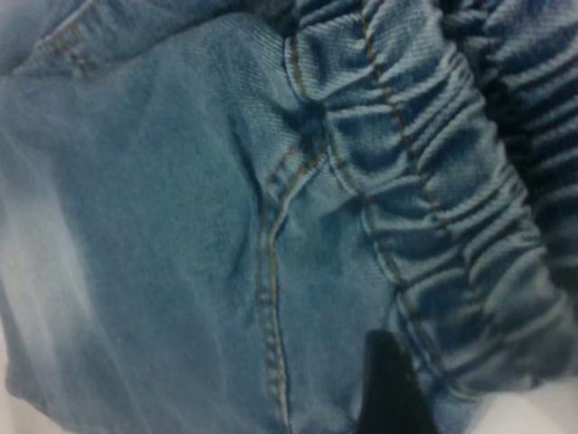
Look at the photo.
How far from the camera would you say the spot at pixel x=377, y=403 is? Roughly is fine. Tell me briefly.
It's 9 cm away.
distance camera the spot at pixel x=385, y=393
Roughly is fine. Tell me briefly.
It's 10 cm away.
